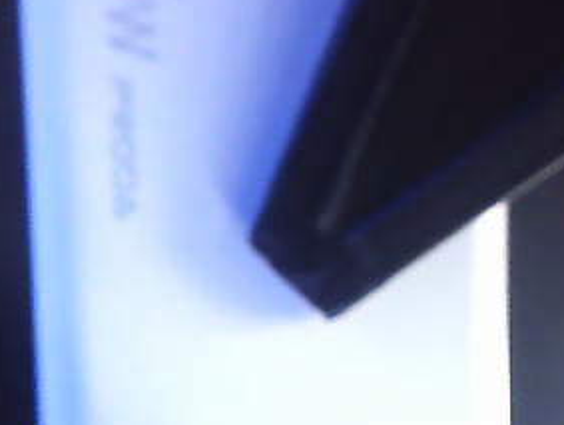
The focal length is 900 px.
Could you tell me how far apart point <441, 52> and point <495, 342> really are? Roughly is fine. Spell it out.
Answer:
Three centimetres
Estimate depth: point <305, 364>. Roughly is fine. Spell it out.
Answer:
Nine centimetres
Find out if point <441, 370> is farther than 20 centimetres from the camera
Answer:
No
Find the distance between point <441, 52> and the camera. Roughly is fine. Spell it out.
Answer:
Eight centimetres
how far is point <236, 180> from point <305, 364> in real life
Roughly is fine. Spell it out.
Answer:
Two centimetres
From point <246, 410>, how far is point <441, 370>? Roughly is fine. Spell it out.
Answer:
Two centimetres
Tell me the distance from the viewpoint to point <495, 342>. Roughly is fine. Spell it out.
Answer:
Nine centimetres
